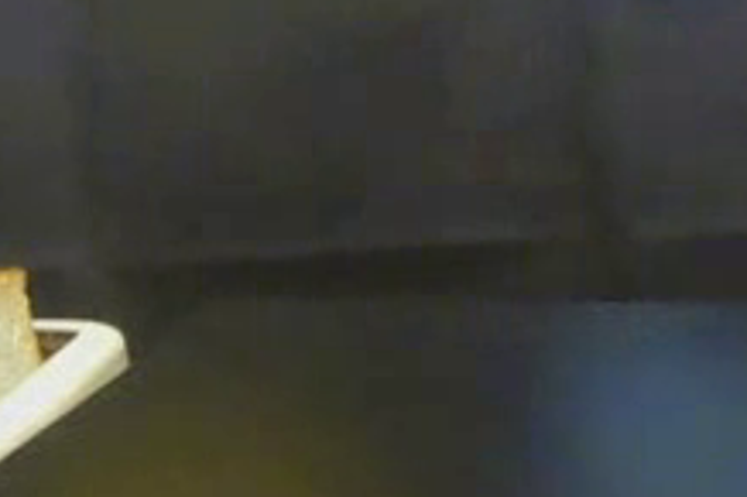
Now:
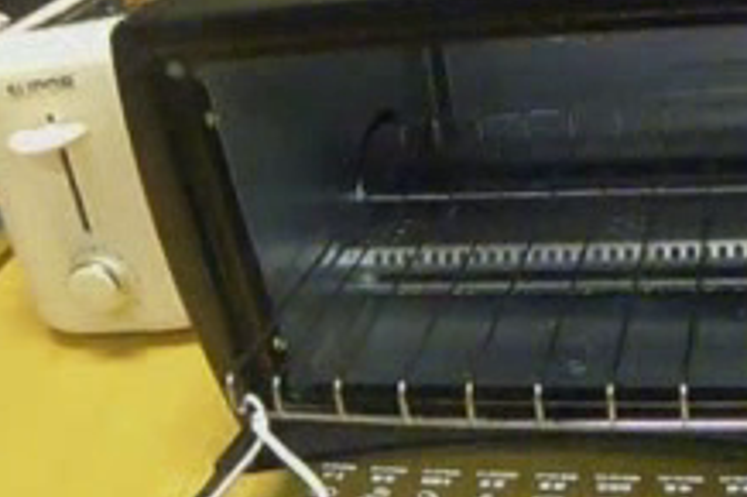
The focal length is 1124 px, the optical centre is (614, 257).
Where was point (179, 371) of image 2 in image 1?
out of view
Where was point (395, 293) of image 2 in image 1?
out of view
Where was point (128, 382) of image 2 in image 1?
out of view
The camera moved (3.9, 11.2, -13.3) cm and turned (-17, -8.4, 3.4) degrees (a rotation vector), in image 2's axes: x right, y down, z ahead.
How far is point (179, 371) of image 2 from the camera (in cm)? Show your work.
Match in image 1: out of view, so can't triangulate
Estimated depth ≈ 47.1 cm
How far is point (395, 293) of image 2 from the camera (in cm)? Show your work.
Match in image 1: out of view, so can't triangulate
Estimated depth ≈ 42.9 cm
